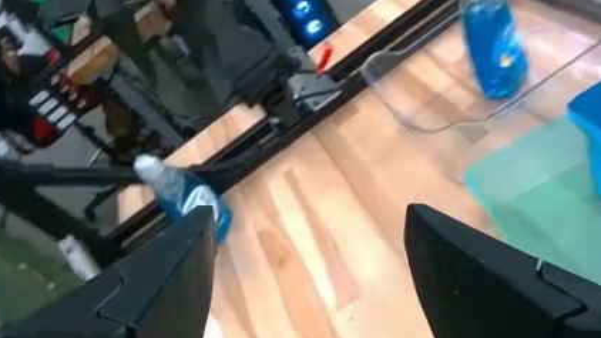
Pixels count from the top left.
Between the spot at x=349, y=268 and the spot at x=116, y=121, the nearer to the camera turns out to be the spot at x=349, y=268.
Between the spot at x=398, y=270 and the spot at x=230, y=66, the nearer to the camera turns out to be the spot at x=398, y=270.
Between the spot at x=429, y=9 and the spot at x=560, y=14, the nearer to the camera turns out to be the spot at x=560, y=14.
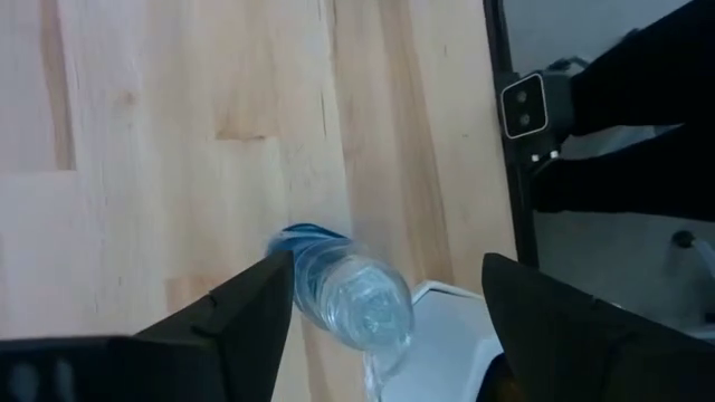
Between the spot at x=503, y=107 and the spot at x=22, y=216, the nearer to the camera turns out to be the spot at x=22, y=216.
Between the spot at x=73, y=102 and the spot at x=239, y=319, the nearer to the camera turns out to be the spot at x=239, y=319.
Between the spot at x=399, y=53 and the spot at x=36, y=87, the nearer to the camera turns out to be the spot at x=36, y=87.
